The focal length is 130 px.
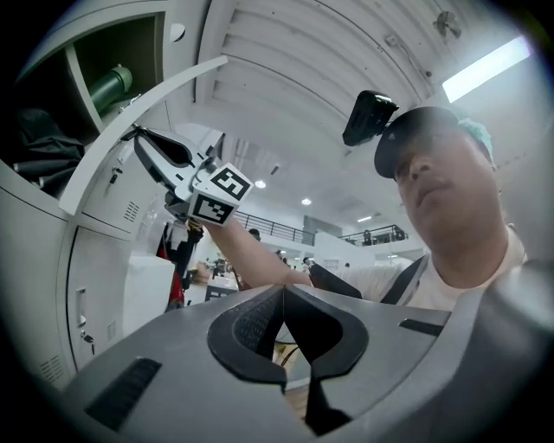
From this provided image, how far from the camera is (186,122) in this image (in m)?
0.99

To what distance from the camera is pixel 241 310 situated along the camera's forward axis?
65 millimetres

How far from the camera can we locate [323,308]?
0.218 feet

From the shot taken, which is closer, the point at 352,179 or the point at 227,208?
the point at 227,208

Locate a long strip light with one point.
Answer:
(490, 65)

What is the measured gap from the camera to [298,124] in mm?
1220

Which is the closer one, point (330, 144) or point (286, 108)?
point (286, 108)

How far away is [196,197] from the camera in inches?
6.27

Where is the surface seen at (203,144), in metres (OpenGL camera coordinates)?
(-1.160, 1.193, -1.684)

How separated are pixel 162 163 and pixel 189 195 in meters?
0.06

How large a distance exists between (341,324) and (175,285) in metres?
1.26

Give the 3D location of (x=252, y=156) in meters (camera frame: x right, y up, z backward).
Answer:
(-0.949, 2.298, -4.278)

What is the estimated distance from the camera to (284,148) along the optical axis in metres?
1.41

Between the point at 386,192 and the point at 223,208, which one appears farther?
the point at 386,192

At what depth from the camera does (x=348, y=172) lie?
5.304ft

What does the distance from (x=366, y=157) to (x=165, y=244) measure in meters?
2.31

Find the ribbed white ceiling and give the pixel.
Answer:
(303,51)

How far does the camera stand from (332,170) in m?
1.63

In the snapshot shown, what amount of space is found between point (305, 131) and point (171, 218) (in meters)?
1.61
